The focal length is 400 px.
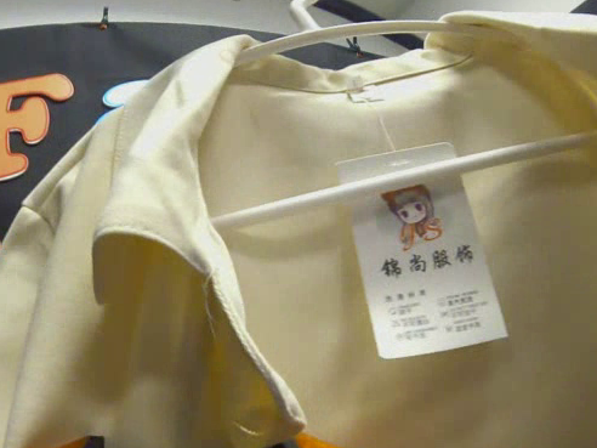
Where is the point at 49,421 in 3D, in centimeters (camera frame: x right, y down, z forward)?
(-7.8, 7.5, 9.3)

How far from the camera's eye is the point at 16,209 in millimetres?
551

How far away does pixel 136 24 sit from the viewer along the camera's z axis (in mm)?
866

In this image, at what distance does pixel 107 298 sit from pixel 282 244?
3.03 inches

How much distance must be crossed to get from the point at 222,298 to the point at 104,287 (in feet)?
0.13

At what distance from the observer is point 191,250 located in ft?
0.38

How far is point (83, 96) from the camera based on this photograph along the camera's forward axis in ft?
2.34

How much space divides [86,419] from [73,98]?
0.82m

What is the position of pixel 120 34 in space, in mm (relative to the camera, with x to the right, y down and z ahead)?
(-417, -584, 835)

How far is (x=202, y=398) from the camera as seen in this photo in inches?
4.76

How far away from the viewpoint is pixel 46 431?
91 mm

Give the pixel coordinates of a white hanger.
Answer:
[413,175]

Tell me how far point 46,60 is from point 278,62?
86.9 cm

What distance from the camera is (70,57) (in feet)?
2.46

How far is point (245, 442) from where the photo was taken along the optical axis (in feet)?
0.39
